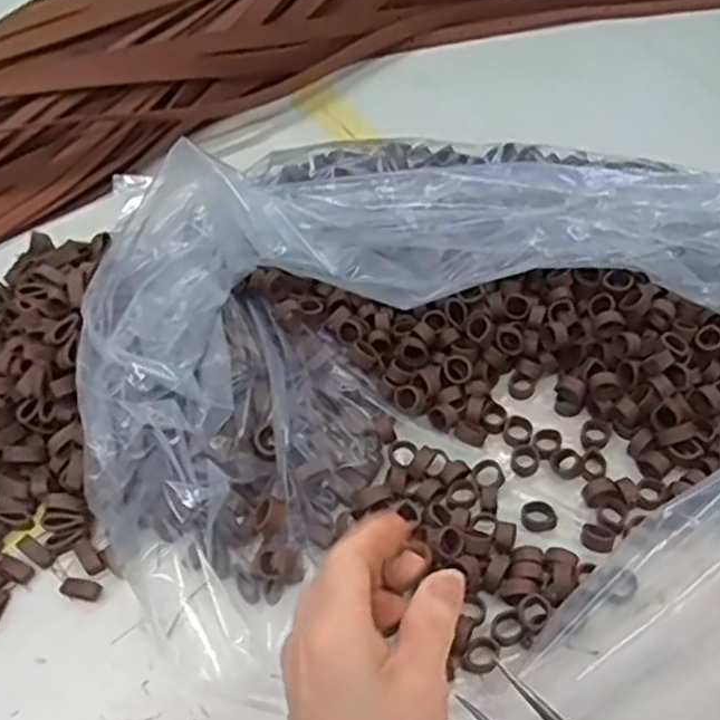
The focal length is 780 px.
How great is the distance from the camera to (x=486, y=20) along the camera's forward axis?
0.786 m

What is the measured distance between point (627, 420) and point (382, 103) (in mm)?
396

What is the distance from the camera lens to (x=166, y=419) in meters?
0.391

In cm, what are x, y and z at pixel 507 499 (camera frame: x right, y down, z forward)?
(8.8, 8.4, 44.9)

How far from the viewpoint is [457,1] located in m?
0.784

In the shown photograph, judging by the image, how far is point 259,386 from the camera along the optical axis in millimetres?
481

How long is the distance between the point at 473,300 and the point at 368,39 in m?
0.354

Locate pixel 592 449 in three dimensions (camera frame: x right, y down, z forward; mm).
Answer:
(141, 55, 457)

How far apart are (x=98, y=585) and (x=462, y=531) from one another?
20.3 cm

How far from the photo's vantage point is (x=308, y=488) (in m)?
0.445

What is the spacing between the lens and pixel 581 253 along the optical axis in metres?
0.410

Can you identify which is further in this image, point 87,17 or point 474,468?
point 87,17

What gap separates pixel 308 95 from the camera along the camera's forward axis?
2.436 feet

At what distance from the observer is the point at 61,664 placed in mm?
402

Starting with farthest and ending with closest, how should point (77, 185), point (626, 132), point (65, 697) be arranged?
point (626, 132), point (77, 185), point (65, 697)

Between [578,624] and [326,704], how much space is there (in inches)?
7.61

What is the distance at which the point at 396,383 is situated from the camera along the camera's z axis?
1.606ft

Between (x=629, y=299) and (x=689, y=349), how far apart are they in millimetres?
49

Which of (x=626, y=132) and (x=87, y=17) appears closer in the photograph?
(x=87, y=17)

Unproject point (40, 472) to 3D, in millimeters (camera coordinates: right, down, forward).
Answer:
(-189, 69, 468)

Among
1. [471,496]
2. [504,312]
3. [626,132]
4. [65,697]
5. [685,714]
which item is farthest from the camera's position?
[626,132]

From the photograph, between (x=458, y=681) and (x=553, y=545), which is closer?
(x=458, y=681)

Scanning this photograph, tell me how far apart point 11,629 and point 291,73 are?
513 millimetres
